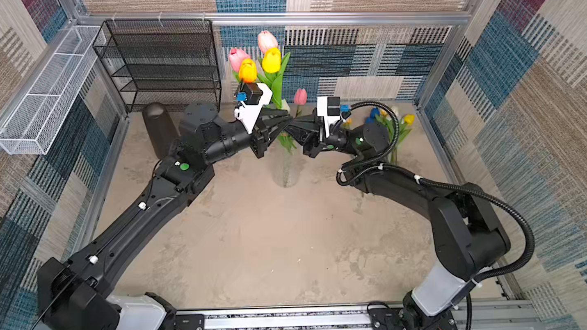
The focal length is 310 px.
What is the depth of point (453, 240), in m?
0.480
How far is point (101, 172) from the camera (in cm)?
109.4
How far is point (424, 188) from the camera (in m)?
0.549
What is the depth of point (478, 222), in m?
0.514
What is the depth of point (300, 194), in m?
0.994
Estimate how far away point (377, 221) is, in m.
0.937
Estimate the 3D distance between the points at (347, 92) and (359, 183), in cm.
64.7
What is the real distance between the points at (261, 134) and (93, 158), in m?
0.740
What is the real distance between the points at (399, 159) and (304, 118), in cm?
55.2
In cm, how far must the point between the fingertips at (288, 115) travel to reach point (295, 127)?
4.6
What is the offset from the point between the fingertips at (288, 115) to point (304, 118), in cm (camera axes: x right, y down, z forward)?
3.7, 0.4, 3.8
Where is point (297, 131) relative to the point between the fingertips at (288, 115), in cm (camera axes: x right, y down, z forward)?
2.7, 3.3, 7.3
